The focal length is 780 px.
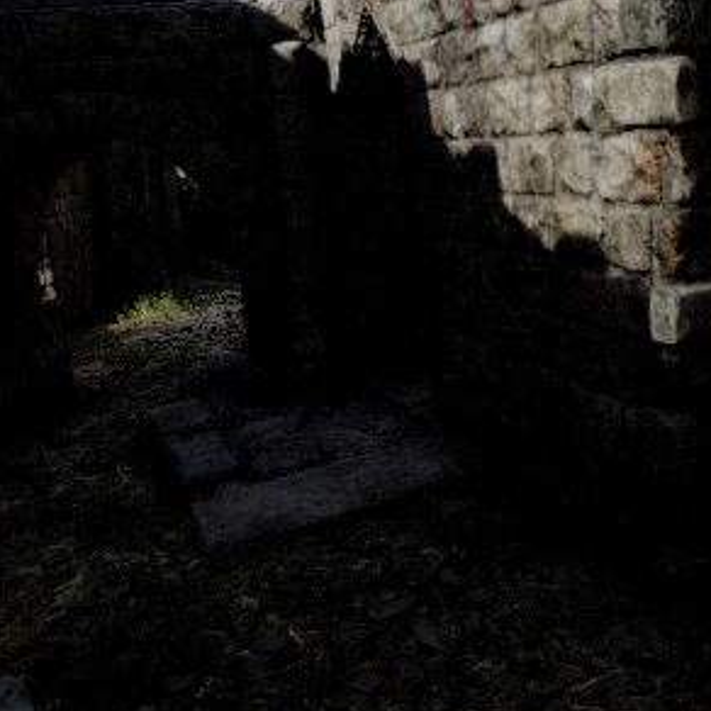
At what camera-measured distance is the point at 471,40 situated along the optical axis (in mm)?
5603

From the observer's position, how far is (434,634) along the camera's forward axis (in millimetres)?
4465

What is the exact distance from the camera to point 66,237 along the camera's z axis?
61.3 feet

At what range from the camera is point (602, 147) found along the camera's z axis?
14.7 ft

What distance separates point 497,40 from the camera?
5273mm

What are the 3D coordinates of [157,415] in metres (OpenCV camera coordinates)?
(-2.04, 0.57, 8.71)

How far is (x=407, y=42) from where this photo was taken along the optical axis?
21.6ft

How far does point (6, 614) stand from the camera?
5484mm

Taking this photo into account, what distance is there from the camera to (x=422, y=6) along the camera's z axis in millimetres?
6200

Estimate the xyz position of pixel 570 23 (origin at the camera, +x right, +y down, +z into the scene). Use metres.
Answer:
(1.34, -2.07, 4.50)

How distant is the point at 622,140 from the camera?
429 centimetres

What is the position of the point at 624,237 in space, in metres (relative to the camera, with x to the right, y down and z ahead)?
(1.63, -0.72, 4.46)
